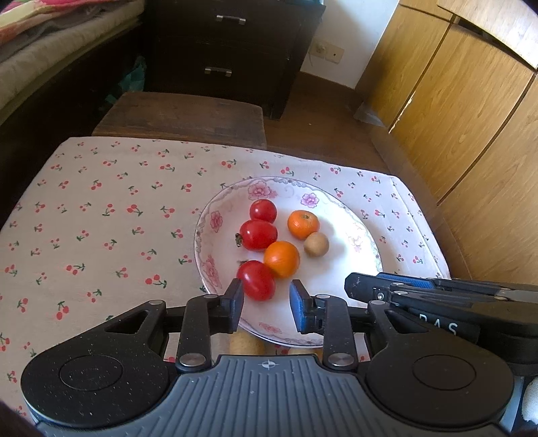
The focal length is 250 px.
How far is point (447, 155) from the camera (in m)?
0.656
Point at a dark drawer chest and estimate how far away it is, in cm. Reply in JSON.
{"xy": [243, 50], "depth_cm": 68.1}
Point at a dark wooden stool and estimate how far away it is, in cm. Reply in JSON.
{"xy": [163, 116], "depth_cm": 35.5}
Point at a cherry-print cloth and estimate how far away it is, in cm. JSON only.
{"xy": [96, 240], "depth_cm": 20.4}
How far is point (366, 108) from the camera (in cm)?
110.1
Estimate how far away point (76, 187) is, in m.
0.230
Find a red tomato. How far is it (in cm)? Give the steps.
Pixel: (255, 275)
Opposite edges: (247, 261), (266, 299)
Apparent size = √((266 − 247)² + (299 − 261)²) = 42 px
Real size ≈ 3.6 cm
Depth = focal length × real size / apparent size = 250 × 3.6 / 42 = 21.4 cm
